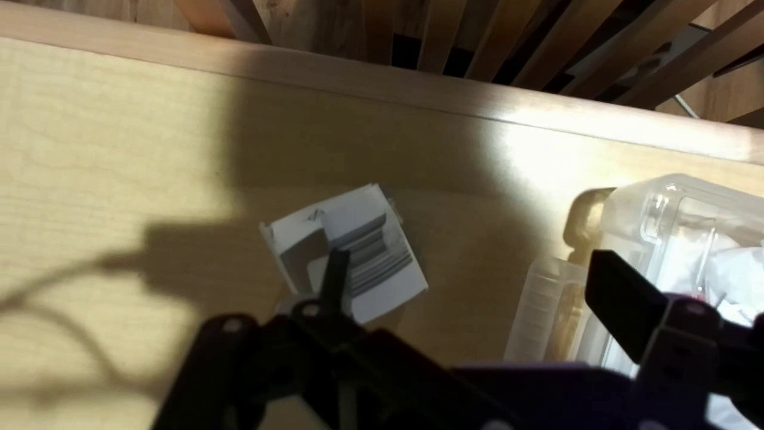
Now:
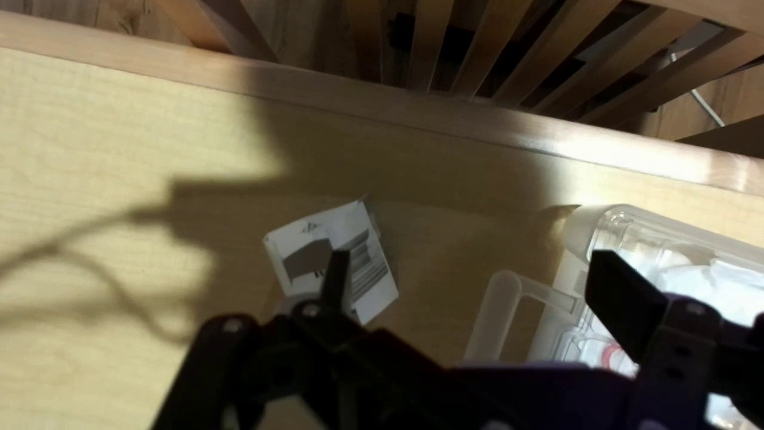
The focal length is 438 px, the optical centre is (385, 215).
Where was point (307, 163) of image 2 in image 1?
[321, 151]
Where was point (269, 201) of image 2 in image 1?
[280, 193]
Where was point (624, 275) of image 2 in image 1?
on the gripper
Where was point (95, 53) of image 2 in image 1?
[90, 39]
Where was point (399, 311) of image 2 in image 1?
[425, 311]
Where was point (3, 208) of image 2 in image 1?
out of view
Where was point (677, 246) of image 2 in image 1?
[723, 228]
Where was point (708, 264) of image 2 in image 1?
[759, 245]
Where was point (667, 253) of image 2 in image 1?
[715, 236]
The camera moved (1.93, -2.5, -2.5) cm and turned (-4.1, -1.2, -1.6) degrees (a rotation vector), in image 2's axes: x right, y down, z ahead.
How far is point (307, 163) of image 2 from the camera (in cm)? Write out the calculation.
In image 1: (321, 151)
Lens distortion: small
Corrected for the turn = (321, 151) rotated by (4.1, 1.2, 1.6) degrees = (332, 117)
Parallax in y = 117 - 163 = -46 px
Pixels from centre = 117 - 215 = -98 px
Depth = (focal length · move down - pixels from centre · move ahead) / parallax = (438 · (-2.5) - (-98) · (-2.5)) / (-46) = (-1095 - 245) / (-46) = -1340 / (-46) = 29.1 cm
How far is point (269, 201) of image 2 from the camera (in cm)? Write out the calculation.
In image 1: (280, 193)
Lens distortion: small
Corrected for the turn = (280, 193) rotated by (4.1, 1.2, 1.6) degrees = (290, 159)
Parallax in y = 159 - 201 = -42 px
Pixels from centre = 159 - 215 = -56 px
Depth = (focal length · move down - pixels from centre · move ahead) / parallax = (438 · (-2.5) - (-56) · (-2.5)) / (-42) = (-1095 - 140) / (-42) = -1235 / (-42) = 29.4 cm
